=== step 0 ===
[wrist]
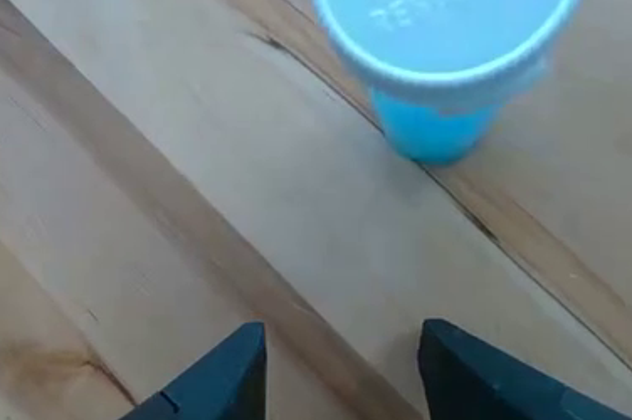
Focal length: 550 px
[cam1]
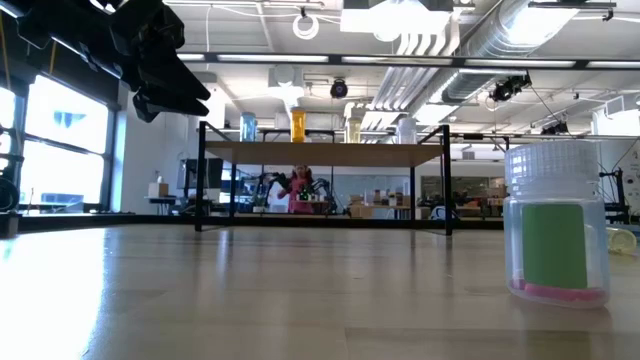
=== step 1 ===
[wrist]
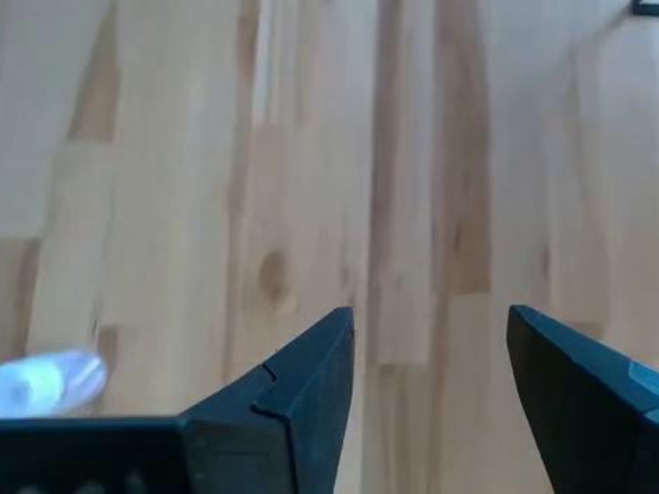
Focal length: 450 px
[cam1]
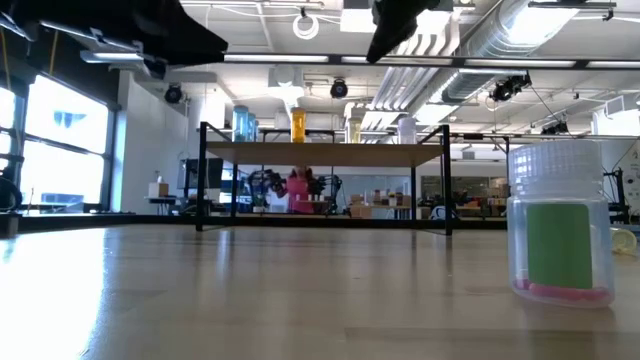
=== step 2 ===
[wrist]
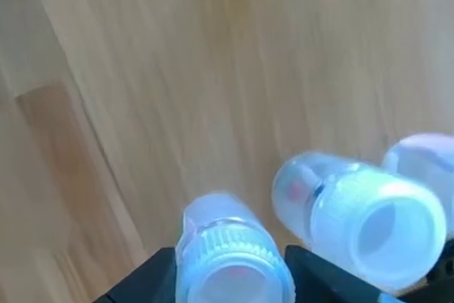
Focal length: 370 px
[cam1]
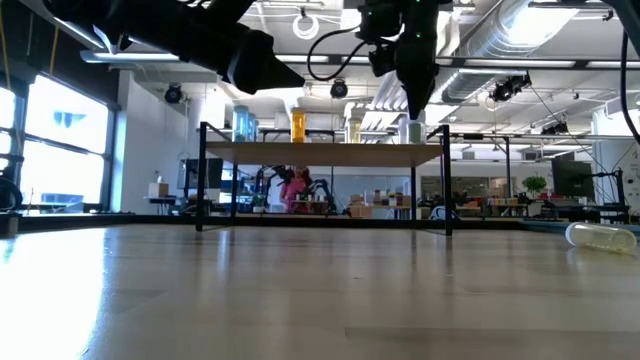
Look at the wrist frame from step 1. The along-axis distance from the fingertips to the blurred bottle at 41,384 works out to 9.3 cm.
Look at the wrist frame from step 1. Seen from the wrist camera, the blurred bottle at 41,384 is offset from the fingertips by 19.5 cm to the left.
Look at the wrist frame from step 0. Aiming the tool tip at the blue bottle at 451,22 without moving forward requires 0.4 cm to the right and 5.8 cm up.
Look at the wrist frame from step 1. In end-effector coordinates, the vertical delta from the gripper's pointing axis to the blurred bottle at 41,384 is 9.2 cm down.
